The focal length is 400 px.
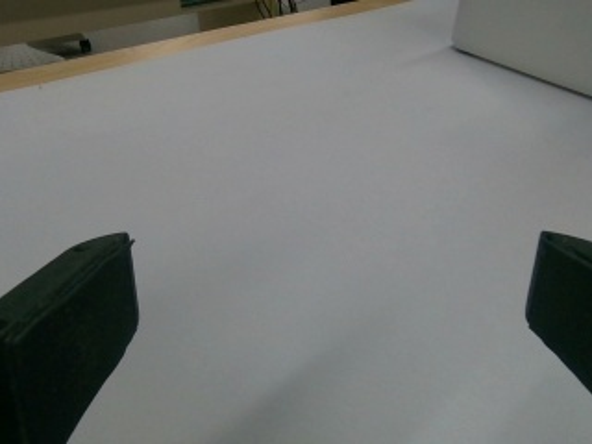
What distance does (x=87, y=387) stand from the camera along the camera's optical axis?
73 millimetres

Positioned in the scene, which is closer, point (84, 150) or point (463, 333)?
point (463, 333)

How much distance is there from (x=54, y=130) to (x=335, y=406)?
264 mm

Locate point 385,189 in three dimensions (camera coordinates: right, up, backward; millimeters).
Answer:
(55, 20, -248)

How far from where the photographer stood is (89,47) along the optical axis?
1.90 metres

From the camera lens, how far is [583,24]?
332 millimetres

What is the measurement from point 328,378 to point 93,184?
17.9 cm

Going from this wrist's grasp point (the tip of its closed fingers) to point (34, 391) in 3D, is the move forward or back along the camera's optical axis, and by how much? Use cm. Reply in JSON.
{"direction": "back", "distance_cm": 5.4}

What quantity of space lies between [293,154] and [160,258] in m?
0.12

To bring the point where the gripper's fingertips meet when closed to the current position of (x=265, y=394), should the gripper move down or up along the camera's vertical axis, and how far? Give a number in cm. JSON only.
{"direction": "down", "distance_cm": 5.7}

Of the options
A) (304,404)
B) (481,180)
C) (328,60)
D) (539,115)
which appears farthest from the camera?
(328,60)

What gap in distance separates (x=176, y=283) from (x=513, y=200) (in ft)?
0.66

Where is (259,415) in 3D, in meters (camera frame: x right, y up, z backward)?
(-0.013, -0.070, -0.145)

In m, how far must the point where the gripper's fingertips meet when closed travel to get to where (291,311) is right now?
0.07

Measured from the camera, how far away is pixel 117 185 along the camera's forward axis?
0.781ft

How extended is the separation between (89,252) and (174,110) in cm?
25.3

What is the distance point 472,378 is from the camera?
6.29 inches

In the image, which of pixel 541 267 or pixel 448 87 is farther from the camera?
pixel 448 87

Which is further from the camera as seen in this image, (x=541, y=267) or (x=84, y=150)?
(x=84, y=150)

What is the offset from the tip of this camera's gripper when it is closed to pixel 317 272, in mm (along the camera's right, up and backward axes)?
(3, -17, -83)

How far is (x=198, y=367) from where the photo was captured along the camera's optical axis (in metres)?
0.16

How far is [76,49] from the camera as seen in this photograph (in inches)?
73.95

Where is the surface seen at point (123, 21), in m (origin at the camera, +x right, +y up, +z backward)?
(-0.589, 0.683, -1.347)

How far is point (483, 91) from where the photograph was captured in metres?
0.36

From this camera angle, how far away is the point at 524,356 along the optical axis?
16.8 centimetres

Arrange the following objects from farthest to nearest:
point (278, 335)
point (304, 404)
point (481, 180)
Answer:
point (481, 180) > point (278, 335) > point (304, 404)

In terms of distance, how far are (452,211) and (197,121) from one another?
189 millimetres
